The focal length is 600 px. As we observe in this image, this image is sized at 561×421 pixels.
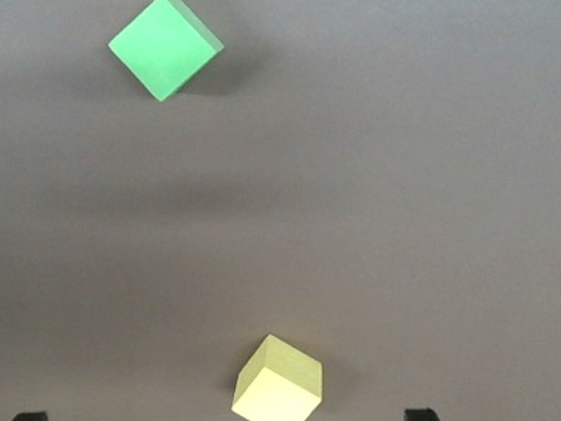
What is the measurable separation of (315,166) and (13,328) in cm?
35.7

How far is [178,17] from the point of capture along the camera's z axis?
444mm

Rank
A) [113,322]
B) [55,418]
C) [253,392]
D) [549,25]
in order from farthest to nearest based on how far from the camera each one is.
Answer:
[55,418] > [113,322] > [253,392] > [549,25]

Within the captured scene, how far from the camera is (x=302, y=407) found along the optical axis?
1.849 feet

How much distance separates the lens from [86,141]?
1.786 feet

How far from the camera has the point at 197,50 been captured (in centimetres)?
45.0

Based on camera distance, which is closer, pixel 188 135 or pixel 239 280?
pixel 188 135

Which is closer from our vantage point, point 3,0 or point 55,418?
point 3,0

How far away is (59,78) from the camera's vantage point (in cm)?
52.6

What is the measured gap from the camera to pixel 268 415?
1.865 feet

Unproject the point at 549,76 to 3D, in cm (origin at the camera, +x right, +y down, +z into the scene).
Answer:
(22.7, -11.3, 50.6)

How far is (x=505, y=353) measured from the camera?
0.597 meters

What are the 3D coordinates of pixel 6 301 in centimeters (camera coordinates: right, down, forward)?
(-27.9, 9.2, 60.5)

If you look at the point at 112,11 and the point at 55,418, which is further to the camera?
the point at 55,418

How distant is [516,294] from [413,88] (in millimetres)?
224

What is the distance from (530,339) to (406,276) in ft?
0.462

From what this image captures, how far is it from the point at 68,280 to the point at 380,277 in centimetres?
30.7

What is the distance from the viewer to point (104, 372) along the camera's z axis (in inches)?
24.72

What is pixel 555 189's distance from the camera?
539 mm

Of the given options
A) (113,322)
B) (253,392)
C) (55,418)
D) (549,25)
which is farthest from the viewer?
(55,418)

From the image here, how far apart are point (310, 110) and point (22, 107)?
26.1cm

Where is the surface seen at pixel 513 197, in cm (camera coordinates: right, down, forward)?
(21.0, -1.2, 54.3)

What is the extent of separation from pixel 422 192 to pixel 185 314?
26.0 cm
